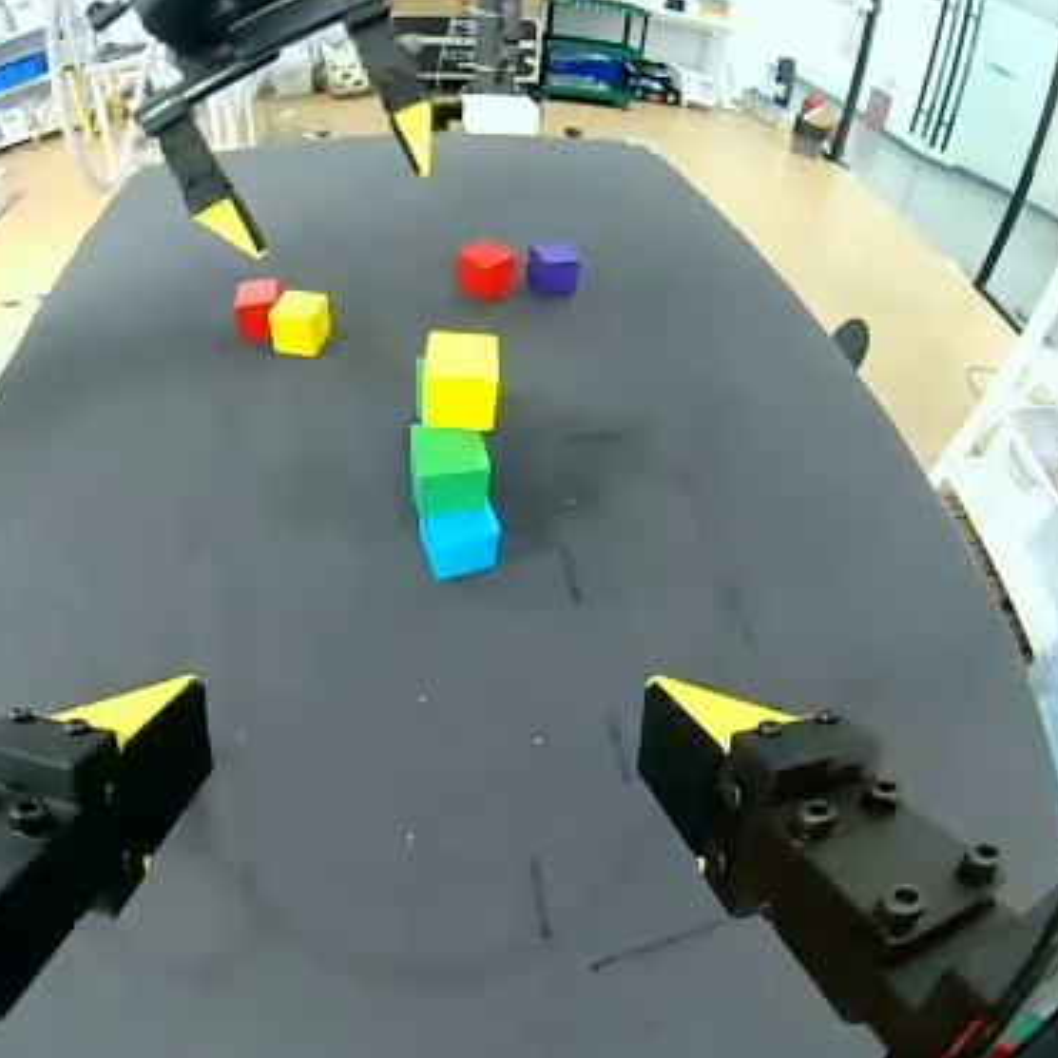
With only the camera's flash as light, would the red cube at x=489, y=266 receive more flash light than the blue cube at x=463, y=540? No
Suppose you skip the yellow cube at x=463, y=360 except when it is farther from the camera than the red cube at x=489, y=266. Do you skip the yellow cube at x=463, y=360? Yes
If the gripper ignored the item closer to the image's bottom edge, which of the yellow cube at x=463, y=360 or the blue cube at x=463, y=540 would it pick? The yellow cube
